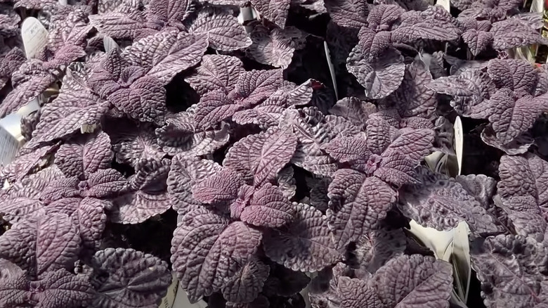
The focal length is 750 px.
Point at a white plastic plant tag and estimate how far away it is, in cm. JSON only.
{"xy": [459, 141], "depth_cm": 63.4}
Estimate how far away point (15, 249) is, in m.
0.560
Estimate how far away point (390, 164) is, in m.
0.597
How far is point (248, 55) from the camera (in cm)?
70.5
